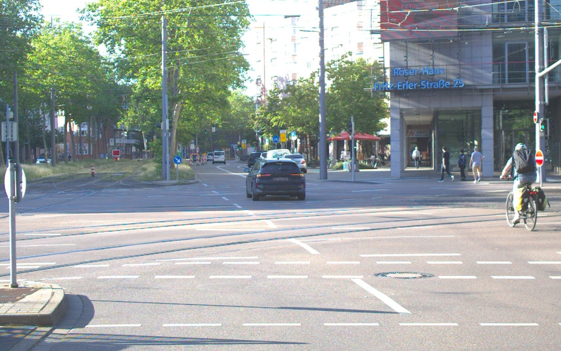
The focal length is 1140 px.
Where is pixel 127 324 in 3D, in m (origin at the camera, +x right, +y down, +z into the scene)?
(-1.40, 1.35, 10.49)

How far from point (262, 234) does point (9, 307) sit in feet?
37.1

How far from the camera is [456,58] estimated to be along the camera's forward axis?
6348 cm

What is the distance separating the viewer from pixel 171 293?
1272cm

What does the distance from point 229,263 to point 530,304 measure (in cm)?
538

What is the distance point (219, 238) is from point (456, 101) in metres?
44.3

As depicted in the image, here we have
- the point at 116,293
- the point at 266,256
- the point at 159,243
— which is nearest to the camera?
the point at 116,293

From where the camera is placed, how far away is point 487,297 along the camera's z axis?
12296 mm

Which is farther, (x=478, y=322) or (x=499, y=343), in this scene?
(x=478, y=322)

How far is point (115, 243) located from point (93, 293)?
742 cm

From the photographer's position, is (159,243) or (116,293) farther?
(159,243)

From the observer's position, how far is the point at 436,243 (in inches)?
757

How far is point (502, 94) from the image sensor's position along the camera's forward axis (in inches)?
2466

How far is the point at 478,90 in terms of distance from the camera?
63.0 metres

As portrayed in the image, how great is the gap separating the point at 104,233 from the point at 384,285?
10.6m

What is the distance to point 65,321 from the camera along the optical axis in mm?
10461

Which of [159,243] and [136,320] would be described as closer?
[136,320]

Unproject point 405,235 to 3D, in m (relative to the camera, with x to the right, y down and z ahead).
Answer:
(2.31, 1.09, 21.08)

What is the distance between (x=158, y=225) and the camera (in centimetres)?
2503

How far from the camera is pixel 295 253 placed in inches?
698

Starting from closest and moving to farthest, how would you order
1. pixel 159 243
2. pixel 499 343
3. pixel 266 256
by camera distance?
pixel 499 343, pixel 266 256, pixel 159 243

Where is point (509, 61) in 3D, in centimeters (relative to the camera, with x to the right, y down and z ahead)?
(1219, -603, 6114)

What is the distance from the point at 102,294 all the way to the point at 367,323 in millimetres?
3475
